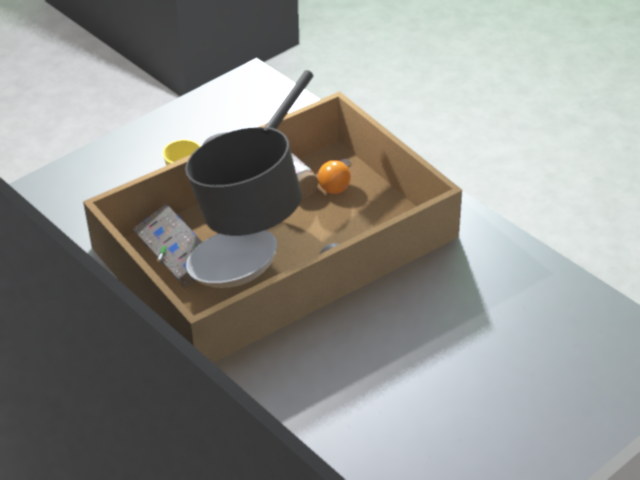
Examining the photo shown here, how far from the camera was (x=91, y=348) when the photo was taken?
213.4 centimetres

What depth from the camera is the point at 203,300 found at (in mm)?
2402

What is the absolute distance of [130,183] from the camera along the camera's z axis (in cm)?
247.7

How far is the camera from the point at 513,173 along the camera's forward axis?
412.4 centimetres

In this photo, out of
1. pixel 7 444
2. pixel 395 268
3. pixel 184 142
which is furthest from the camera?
pixel 7 444

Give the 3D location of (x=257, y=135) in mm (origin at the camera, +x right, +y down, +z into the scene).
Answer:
(-121, -202, 2487)

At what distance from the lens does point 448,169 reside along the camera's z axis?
13.599ft

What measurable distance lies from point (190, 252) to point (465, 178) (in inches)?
72.32

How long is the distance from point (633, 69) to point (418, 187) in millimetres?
2242

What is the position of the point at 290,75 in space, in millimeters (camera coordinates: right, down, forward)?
(-104, -582, 4552)

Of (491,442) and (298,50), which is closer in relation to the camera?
(491,442)

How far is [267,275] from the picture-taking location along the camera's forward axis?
8.035ft

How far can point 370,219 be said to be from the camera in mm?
2564

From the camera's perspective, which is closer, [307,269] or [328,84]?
[307,269]

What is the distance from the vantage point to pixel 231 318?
2.250 meters

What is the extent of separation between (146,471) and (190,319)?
274 millimetres

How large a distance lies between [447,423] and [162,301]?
543 mm
